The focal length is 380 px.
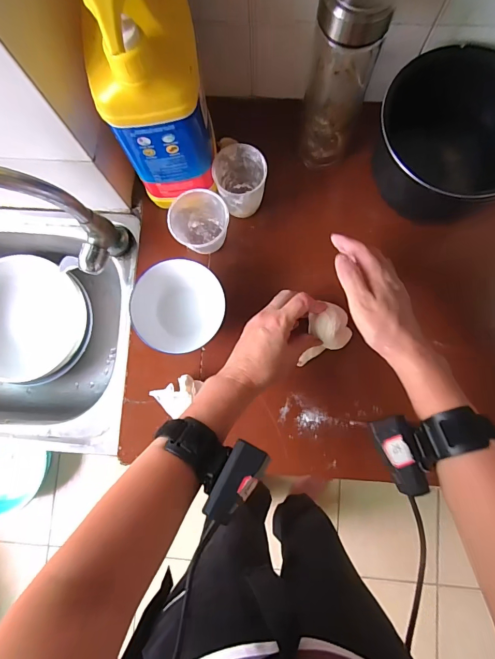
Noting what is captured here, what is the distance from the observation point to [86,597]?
23.7cm

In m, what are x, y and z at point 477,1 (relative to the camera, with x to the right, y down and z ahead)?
(0.245, -0.349, 0.405)

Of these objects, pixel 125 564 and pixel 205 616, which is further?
pixel 205 616

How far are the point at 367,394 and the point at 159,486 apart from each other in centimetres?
27.9

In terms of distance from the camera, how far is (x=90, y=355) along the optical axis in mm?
640

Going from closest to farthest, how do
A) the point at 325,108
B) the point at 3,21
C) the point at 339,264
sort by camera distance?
the point at 3,21 → the point at 339,264 → the point at 325,108

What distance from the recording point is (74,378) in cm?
63.3

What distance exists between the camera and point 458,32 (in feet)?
1.389

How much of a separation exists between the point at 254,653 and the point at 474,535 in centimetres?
21.7

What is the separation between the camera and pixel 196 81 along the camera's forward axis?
32.8 cm

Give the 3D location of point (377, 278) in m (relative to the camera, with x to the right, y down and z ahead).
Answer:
(0.129, -0.050, 0.376)

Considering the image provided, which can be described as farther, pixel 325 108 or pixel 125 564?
pixel 325 108

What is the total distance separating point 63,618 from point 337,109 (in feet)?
1.827

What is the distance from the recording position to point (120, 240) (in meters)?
0.512

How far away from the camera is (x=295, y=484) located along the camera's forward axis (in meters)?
1.197

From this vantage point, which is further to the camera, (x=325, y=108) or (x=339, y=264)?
(x=325, y=108)

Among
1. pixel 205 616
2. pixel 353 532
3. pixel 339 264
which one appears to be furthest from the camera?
pixel 353 532

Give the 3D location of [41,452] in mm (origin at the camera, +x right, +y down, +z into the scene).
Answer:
(-611, 365, 1130)

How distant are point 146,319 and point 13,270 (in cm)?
31.5

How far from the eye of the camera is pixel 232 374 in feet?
1.267

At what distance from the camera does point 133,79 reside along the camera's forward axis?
0.955 ft

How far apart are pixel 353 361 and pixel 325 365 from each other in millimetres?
36

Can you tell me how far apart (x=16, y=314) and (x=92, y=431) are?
25.3 centimetres
